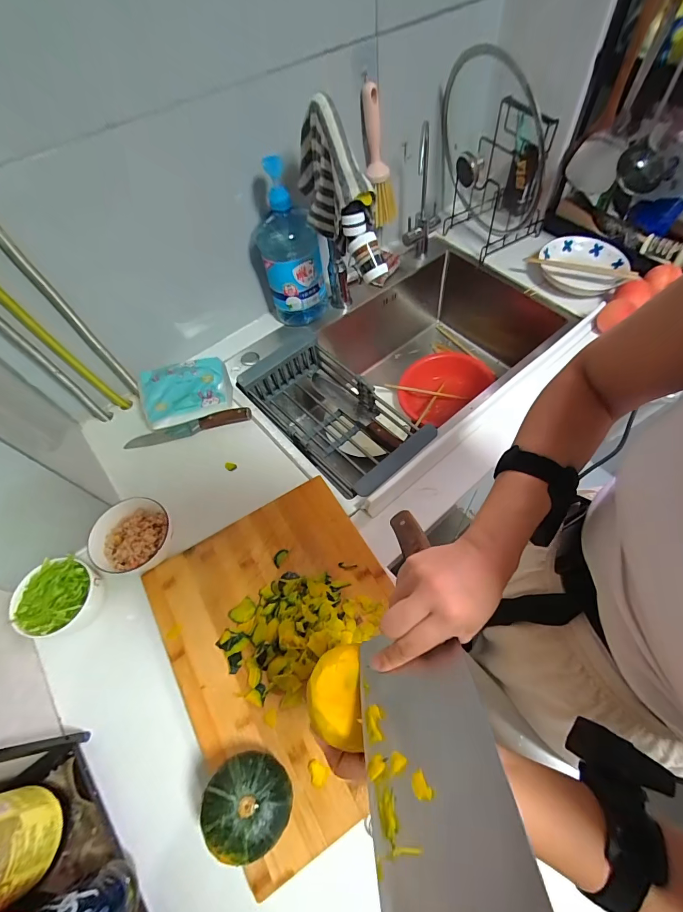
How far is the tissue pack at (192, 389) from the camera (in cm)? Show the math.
Edges: (140, 403), (231, 381)
Actual span across the line of sight ≈ 16.9 cm
Span in the image = √((231 − 140)² + (403 − 381)²) = 94 px
Focal length ≈ 370 px
Depth = focal length × actual span / span in the image = 370 × 16.9 / 94 = 66.5 cm
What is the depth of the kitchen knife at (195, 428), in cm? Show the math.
Edges: (125, 447), (251, 411)
Actual span across the line of sight ≈ 24.0 cm
Span in the image = √((251 − 125)² + (447 − 411)²) = 131 px
Depth = focal length × actual span / span in the image = 370 × 24.0 / 131 = 67.8 cm
